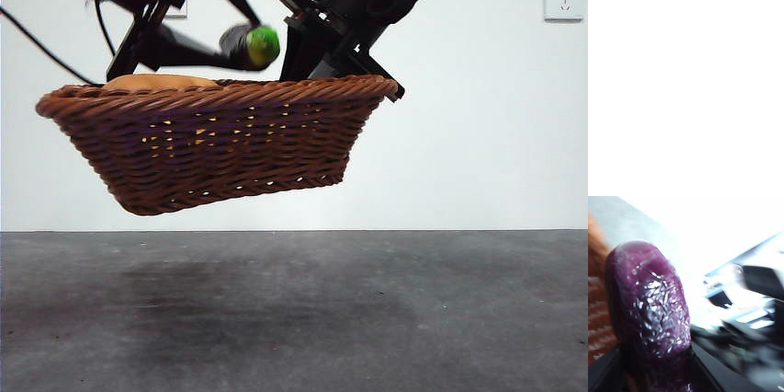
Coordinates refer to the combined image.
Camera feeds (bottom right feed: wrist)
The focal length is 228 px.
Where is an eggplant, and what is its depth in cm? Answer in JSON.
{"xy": [650, 333], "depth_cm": 11.1}
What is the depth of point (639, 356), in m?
0.11
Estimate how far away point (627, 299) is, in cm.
10.9
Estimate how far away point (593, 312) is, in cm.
23.4
